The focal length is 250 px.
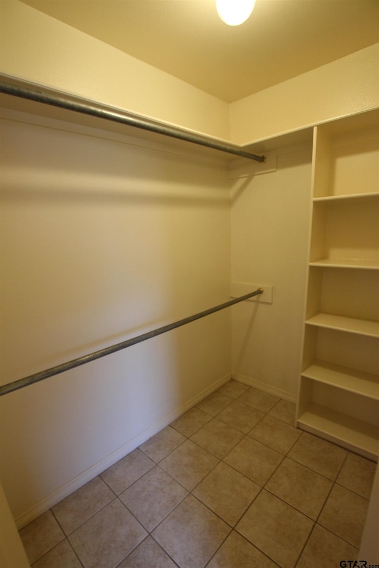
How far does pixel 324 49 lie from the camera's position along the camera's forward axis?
1.54m

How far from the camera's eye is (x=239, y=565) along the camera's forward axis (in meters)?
1.19

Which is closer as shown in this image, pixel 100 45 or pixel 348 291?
pixel 100 45

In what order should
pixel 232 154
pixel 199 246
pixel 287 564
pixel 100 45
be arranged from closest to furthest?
pixel 287 564, pixel 100 45, pixel 232 154, pixel 199 246

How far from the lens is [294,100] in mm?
1859

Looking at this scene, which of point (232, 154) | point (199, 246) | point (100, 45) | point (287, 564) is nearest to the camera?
point (287, 564)

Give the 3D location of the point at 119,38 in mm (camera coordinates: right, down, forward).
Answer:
(-390, -1380, 1396)

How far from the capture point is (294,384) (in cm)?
230

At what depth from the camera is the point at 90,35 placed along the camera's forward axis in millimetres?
1367

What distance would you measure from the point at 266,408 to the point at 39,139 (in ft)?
8.43

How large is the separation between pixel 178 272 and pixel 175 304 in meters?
0.26

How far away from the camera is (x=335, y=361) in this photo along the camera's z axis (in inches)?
79.5

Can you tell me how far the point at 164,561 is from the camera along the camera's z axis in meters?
1.22

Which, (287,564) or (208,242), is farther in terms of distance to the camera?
(208,242)

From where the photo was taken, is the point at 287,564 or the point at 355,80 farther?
the point at 355,80

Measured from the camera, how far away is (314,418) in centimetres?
200

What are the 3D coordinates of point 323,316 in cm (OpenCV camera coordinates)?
(103, 25, 191)

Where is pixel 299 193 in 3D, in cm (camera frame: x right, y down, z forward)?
(88, -73, 199)

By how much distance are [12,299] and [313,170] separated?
6.32ft

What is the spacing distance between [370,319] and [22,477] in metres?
2.41

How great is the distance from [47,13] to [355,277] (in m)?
2.37

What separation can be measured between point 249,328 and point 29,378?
193 centimetres

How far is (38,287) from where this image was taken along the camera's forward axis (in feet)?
4.41
